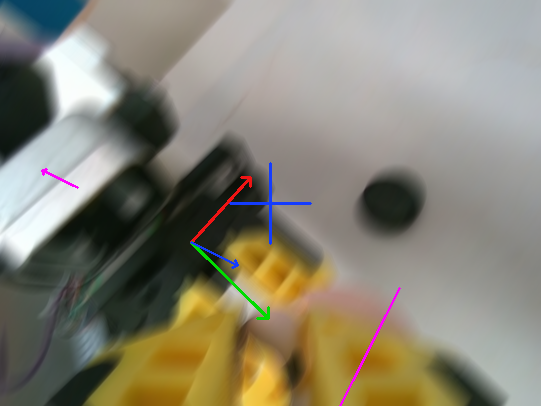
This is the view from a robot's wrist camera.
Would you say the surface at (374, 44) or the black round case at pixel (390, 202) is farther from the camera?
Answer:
The surface at (374, 44).
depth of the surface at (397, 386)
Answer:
About 57 mm.
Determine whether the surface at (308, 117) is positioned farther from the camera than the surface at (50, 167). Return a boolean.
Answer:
True
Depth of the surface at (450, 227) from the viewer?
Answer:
About 255 mm.
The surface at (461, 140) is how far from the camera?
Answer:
About 275 mm.
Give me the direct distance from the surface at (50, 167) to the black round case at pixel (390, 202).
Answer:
About 241 mm.
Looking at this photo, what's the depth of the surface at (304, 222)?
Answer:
About 318 mm.
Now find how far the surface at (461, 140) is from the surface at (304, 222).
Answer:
About 152 mm.
